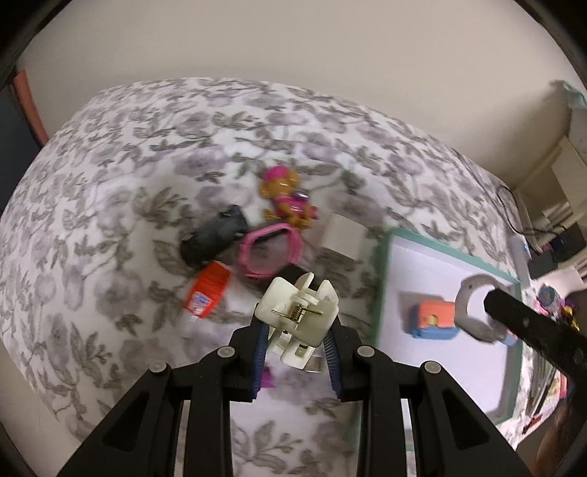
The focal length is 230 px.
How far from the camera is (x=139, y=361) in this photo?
165mm

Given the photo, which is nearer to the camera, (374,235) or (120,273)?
(120,273)

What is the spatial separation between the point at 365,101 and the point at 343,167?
0.801ft

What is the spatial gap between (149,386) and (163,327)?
0.151m

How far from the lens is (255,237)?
0.218 m

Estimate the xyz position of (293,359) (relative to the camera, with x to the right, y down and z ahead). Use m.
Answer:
(0.000, 0.064, 0.125)

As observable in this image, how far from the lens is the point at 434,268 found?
0.814 feet

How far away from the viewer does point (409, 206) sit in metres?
0.284

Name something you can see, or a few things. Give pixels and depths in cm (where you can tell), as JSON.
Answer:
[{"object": "pink bracelet", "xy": [269, 250]}, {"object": "roll", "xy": [473, 305], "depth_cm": 23.5}, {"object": "bed", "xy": [110, 165], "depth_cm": 25.4}, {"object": "orange tube", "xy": [207, 292], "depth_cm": 18.8}, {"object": "tray", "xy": [383, 294], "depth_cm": 20.0}, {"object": "white cube", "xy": [343, 237], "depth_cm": 22.1}]

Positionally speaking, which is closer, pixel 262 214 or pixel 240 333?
pixel 240 333

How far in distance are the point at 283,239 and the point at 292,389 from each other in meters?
0.152

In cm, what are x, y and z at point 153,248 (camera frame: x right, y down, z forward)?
(-15.3, -0.3, 21.5)

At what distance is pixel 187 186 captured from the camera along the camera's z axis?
0.253m

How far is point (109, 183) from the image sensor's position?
0.237 metres

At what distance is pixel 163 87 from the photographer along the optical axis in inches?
14.28

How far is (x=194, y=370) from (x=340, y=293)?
0.174 metres

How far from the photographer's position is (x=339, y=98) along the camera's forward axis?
0.388 meters

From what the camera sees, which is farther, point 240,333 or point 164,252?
point 164,252
